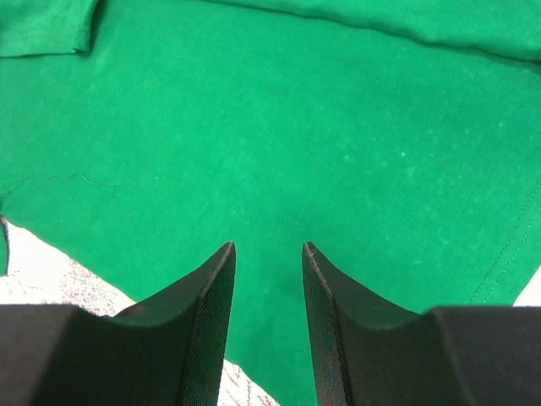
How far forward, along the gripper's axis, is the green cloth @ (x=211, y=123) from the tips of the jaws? 5.1 inches
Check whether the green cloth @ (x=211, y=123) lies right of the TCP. No
